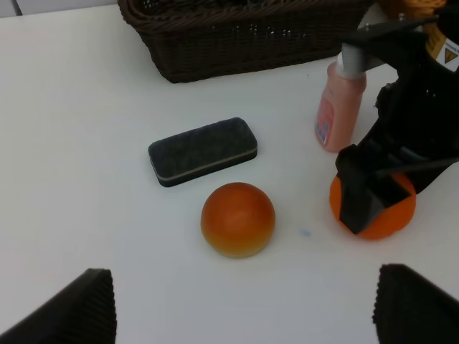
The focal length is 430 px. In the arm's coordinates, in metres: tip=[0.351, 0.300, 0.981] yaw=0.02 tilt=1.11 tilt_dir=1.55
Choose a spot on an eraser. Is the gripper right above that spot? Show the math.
Eraser: at (203, 150)
Where the gripper would land: below the image
Gap right in the image: about -0.018 m
Gap up in the image: about 0.258 m
Image right, in the arm's axes = (cos(yaw), sin(yaw)) = (cos(0.02), sin(0.02)) = (1.000, 0.020)
Image up, in the arm's axes = (-sin(yaw), cos(yaw)) = (-0.020, 1.000)
Move = gap right * image right + gap up * image up = -0.018 * (1.000, 0.020) + 0.258 * (-0.020, 1.000) = (-0.023, 0.258) m
Target = tip + move = (0.351, 0.300) + (-0.023, 0.258) = (0.328, 0.558) m
Distance to move = sqrt((-0.023)^2 + 0.258^2) = 0.259 m
Lined up (within 0.02 m)? 0.259 >= 0.02, so no
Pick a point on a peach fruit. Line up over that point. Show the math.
Peach fruit: at (237, 218)
Where the gripper would land: below the image
Gap right in the image: about 0.015 m
Gap up in the image: about 0.158 m
Image right, in the arm's axes = (cos(yaw), sin(yaw)) = (cos(0.02), sin(0.02)) = (1.000, 0.020)
Image up, in the arm's axes = (-sin(yaw), cos(yaw)) = (-0.020, 1.000)
Move = gap right * image right + gap up * image up = 0.015 * (1.000, 0.020) + 0.158 * (-0.020, 1.000) = (0.012, 0.158) m
Target = tip + move = (0.351, 0.300) + (0.012, 0.158) = (0.363, 0.458) m
Distance to move = sqrt(0.012^2 + 0.158^2) = 0.158 m
Lined up to begin with (within 0.02 m)? 0.158 >= 0.02, so no
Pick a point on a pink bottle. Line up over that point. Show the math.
Pink bottle: at (339, 107)
Where the gripper would land: below the image
Gap right in the image: about 0.113 m
Gap up in the image: about 0.266 m
Image right, in the arm's axes = (cos(yaw), sin(yaw)) = (cos(0.02), sin(0.02)) = (1.000, 0.020)
Image up, in the arm's axes = (-sin(yaw), cos(yaw)) = (-0.020, 1.000)
Move = gap right * image right + gap up * image up = 0.113 * (1.000, 0.020) + 0.266 * (-0.020, 1.000) = (0.108, 0.268) m
Target = tip + move = (0.351, 0.300) + (0.108, 0.268) = (0.459, 0.568) m
Distance to move = sqrt(0.108^2 + 0.268^2) = 0.289 m
Lined up to begin with (within 0.02 m)? 0.289 >= 0.02, so no
